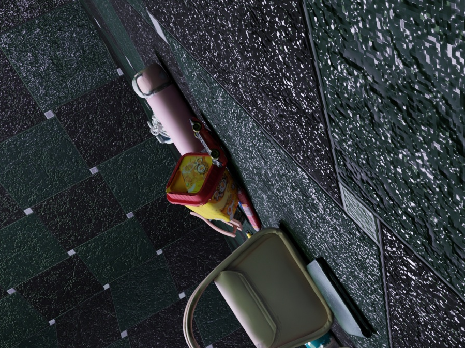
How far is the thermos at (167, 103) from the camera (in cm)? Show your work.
Edge pixels: (148, 65), (185, 154)
Real span across the line of sight ≈ 19.5 cm
Apparent span = √((185 - 148)² + (154 - 65)²) = 96 px
Focal length ≈ 470 px
Depth = focal length · real span / apparent span = 470 · 19.5 / 96 = 95.5 cm
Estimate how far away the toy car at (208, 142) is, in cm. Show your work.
Edge pixels: (192, 117), (224, 166)
Real span across the line of sight ≈ 10.6 cm
Apparent span = √((224 - 192)² + (166 - 117)²) = 59 px
Depth = focal length · real span / apparent span = 470 · 10.6 / 59 = 84.4 cm
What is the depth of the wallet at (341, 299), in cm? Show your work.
Edge pixels: (310, 262), (363, 337)
Real span across the line of sight ≈ 13.0 cm
Apparent span = √((363 - 310)² + (337 - 262)²) = 92 px
Depth = focal length · real span / apparent span = 470 · 13.0 / 92 = 66.4 cm
